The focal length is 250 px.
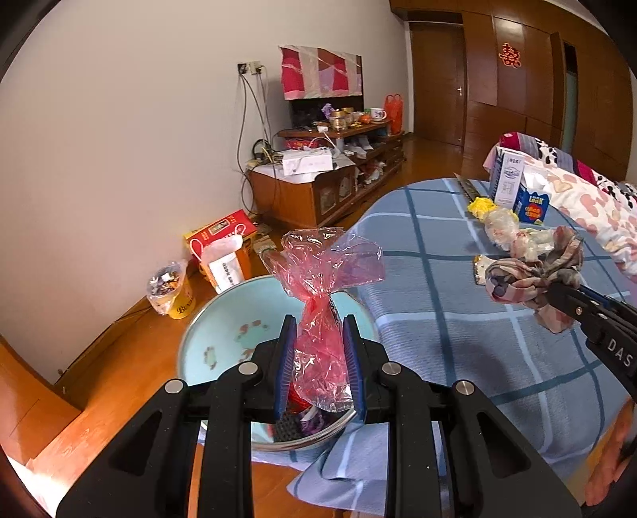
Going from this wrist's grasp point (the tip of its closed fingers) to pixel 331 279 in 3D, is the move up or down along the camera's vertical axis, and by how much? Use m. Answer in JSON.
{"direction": "up", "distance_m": 0.025}

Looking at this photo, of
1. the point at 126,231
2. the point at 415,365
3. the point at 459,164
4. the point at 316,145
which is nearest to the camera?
the point at 415,365

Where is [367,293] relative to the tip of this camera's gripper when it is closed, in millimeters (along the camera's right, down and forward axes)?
(55, 1, 146)

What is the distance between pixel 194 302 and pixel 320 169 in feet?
2.88

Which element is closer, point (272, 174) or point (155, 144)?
point (155, 144)

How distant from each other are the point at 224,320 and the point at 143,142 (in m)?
1.06

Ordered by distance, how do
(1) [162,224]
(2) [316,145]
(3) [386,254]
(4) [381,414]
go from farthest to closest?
(2) [316,145]
(1) [162,224]
(3) [386,254]
(4) [381,414]

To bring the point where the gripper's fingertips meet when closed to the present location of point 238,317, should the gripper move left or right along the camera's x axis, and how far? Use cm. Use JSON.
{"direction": "left", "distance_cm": 11.3}

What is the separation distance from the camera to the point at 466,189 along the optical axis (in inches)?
17.29

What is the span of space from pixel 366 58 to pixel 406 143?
1569mm

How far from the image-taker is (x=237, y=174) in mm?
1322

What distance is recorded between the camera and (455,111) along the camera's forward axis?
9.074 feet

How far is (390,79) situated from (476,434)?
354.6cm

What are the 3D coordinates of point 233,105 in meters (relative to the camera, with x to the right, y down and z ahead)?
(-0.479, -0.876, 1.112)

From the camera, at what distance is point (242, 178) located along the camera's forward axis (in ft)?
4.48

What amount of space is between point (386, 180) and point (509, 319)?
6.243 ft

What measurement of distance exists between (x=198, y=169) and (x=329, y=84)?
3.415 feet

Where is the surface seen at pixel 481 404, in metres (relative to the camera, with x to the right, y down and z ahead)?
(0.048, 0.042, 0.052)

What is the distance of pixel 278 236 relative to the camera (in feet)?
4.76

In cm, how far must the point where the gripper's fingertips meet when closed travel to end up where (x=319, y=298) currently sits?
1.6

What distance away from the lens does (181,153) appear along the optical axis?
3.284ft

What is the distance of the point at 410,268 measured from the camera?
294 mm

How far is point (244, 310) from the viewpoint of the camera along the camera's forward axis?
1.083ft

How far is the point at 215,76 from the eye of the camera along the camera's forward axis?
943mm

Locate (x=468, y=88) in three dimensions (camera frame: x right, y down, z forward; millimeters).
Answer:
(1933, -2243, 2132)

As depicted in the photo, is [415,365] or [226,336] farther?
[226,336]
